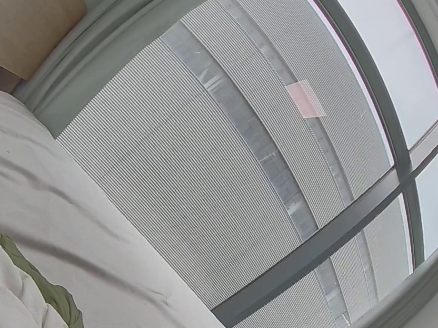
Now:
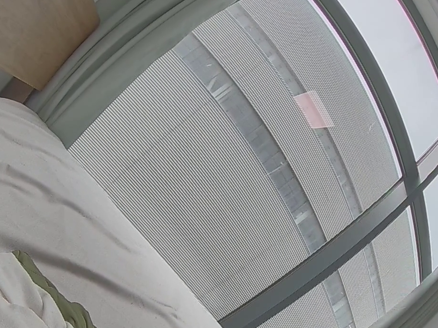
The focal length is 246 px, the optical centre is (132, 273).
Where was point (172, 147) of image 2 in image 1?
[161, 135]
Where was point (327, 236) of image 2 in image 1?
[319, 225]
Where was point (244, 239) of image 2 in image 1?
[236, 227]
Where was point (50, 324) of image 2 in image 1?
[29, 305]
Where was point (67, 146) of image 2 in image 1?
[54, 136]
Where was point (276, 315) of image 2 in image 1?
[269, 303]
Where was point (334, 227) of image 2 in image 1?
[326, 216]
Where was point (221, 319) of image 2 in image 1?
[214, 308]
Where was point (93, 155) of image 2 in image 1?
[82, 144]
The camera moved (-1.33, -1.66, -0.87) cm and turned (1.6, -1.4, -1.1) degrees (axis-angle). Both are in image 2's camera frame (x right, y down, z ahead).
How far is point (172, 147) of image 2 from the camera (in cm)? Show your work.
In image 1: (161, 135)
Lens distortion: too large to triangulate
Depth by eye ≈ 106.0 cm
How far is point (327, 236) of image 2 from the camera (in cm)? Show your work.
In image 1: (319, 225)
Lens distortion: too large to triangulate
Depth by eye ≈ 122.9 cm
